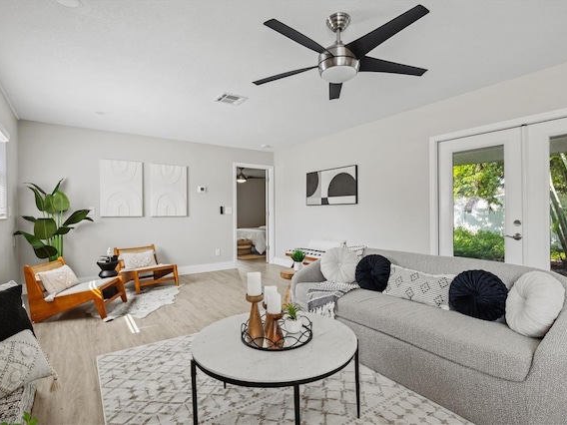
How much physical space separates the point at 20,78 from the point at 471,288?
4.44 meters

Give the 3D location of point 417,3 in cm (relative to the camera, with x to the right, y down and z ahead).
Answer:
(89, -138, 208)

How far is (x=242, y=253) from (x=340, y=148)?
4.33 meters

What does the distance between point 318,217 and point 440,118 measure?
2.62 meters

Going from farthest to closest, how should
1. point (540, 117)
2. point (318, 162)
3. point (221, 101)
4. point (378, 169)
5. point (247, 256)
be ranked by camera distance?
1. point (247, 256)
2. point (318, 162)
3. point (378, 169)
4. point (221, 101)
5. point (540, 117)

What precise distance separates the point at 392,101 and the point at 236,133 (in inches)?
102

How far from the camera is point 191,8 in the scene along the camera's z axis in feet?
6.98

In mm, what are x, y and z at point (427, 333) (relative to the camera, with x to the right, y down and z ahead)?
(896, 752, 1956)

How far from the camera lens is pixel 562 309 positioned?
68.3 inches

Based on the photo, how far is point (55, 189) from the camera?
14.9ft

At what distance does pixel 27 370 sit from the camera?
1608mm

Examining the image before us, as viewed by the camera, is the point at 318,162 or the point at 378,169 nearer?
the point at 378,169

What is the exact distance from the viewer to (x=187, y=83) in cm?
331

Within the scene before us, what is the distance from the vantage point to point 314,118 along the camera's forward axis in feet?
15.0

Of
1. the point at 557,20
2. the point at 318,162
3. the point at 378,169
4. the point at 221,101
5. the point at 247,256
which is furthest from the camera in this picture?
the point at 247,256

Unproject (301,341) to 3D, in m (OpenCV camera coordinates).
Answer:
(0.11, 0.73, 1.78)

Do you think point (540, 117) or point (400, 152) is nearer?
point (540, 117)

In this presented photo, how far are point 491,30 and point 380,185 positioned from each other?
8.09ft

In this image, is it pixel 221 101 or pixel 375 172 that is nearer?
pixel 221 101

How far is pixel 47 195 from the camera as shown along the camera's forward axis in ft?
14.8

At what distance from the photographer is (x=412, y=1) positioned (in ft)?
6.73

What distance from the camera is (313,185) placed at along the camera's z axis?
5865 mm

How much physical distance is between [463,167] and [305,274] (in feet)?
7.61
